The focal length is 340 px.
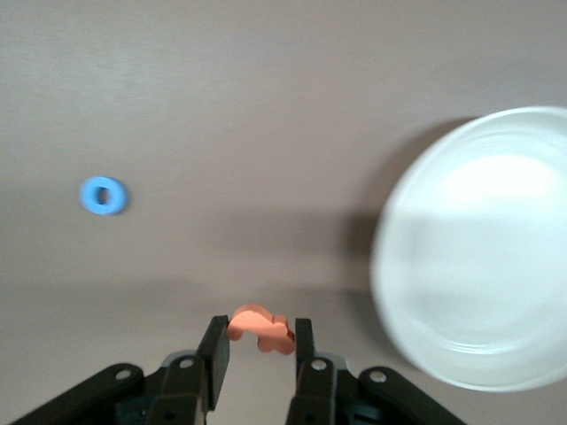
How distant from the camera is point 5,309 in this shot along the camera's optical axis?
0.23m

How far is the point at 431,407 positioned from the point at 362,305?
157 millimetres

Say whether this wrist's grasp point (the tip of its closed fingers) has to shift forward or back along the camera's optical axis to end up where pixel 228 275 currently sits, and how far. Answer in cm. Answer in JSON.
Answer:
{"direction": "forward", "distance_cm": 7.6}

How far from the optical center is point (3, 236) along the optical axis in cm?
22.4

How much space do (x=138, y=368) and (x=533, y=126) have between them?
0.26 meters

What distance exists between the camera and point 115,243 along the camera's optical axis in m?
0.23

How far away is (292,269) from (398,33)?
0.567ft

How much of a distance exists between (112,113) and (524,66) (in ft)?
0.91

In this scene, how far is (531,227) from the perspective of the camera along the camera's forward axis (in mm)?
246

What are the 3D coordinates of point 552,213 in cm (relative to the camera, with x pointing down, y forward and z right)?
(0.0, 24.5, 19.3)

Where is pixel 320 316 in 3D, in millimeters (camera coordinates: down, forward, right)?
(75, 250, 25)

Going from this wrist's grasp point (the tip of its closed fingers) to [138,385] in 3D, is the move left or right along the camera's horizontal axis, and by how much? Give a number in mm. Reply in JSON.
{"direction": "left", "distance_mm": 36}

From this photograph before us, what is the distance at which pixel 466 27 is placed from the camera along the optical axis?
224 mm

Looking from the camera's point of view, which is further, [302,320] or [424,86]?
[424,86]

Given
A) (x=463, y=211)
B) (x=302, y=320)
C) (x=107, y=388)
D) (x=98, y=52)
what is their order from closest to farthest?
(x=107, y=388)
(x=302, y=320)
(x=98, y=52)
(x=463, y=211)

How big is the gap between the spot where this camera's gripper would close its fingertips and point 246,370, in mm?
107

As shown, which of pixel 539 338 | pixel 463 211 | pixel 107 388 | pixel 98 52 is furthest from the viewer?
pixel 539 338

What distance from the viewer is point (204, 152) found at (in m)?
0.23

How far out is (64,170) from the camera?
0.22 m

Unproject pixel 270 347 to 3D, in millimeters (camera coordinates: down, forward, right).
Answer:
(61, 156, -7)

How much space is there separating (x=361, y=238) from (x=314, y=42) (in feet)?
0.44

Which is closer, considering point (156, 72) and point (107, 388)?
point (107, 388)

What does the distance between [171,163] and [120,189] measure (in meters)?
0.04

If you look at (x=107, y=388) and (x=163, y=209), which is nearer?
(x=107, y=388)

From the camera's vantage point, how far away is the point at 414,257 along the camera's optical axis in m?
0.24

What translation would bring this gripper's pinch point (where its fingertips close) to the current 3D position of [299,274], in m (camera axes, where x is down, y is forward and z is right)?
(-0.017, 0.080, 0.021)

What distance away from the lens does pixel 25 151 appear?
0.709ft
